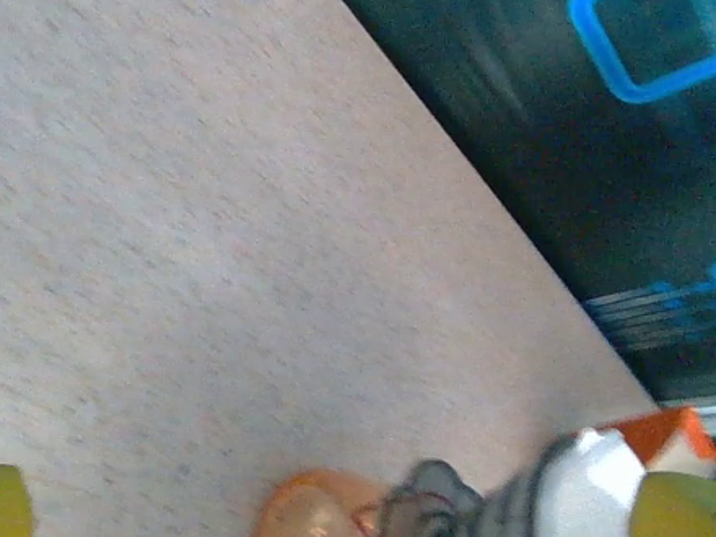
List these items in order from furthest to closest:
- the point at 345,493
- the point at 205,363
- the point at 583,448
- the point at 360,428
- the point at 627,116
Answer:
the point at 627,116 > the point at 360,428 > the point at 345,493 > the point at 205,363 > the point at 583,448

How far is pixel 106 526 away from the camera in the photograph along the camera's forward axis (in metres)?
0.273

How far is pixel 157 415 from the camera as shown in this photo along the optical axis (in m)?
0.306

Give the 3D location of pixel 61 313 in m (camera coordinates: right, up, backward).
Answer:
(-0.136, -0.020, -0.281)

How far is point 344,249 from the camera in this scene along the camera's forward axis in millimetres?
455

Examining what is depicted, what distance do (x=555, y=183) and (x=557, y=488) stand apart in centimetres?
49.7

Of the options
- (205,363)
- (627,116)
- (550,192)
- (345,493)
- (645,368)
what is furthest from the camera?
(645,368)

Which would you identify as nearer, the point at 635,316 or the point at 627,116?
the point at 627,116

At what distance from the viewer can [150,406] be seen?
30.5cm

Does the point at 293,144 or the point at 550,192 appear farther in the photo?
the point at 550,192

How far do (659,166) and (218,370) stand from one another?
500 mm

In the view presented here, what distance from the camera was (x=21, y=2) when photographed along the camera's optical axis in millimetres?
304

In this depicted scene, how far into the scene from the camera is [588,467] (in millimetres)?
245

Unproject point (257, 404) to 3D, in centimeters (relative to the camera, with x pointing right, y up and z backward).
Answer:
(-5.7, -7.7, -35.8)

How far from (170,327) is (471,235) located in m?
0.357

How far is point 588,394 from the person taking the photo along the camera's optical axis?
2.421 feet

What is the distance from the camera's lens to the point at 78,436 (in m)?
0.273

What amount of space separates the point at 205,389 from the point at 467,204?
36.9cm

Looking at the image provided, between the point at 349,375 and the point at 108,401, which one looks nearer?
the point at 108,401

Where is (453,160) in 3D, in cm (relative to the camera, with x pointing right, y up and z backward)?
(9.1, 10.5, -62.2)

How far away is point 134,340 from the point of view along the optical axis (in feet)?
1.005

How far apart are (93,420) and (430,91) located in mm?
455

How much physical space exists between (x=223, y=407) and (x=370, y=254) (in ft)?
0.599
